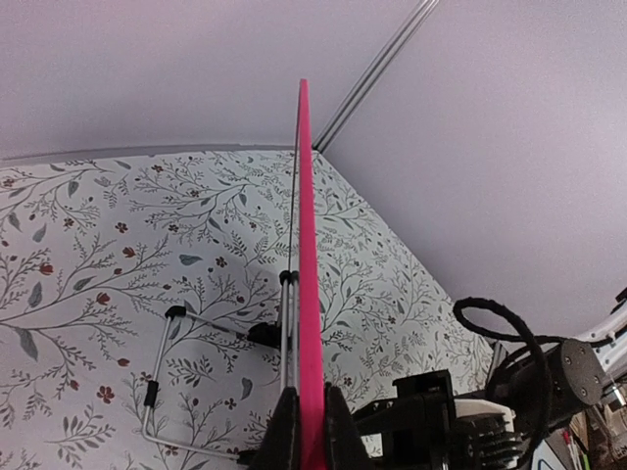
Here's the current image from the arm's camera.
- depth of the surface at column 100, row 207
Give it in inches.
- 14.9 in
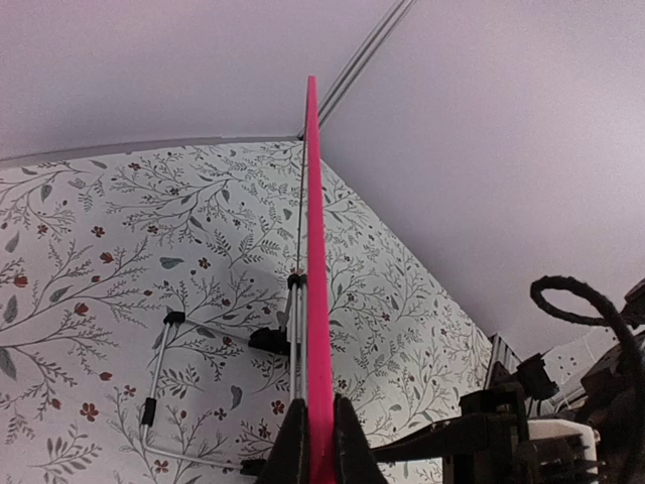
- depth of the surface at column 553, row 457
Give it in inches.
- 3.1 in
